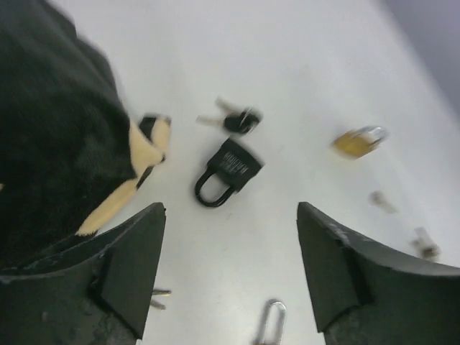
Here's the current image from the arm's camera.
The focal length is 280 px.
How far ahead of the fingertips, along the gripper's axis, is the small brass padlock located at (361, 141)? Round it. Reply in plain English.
The small brass padlock located at (361, 141) lies ahead of the gripper tips, along the gripper axis, by 21 centimetres.

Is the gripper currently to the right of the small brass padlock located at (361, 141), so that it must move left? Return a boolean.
False

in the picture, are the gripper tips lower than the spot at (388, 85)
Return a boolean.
True.

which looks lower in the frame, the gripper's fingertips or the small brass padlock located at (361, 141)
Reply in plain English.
In the frame, the gripper's fingertips appear lower than the small brass padlock located at (361, 141).

